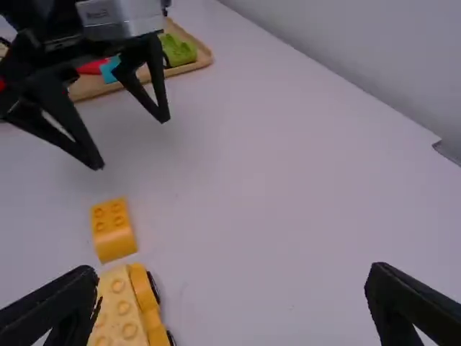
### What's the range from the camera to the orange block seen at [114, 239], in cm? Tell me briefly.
The distance between the lens and the orange block seen at [114, 239] is 24.1 cm.

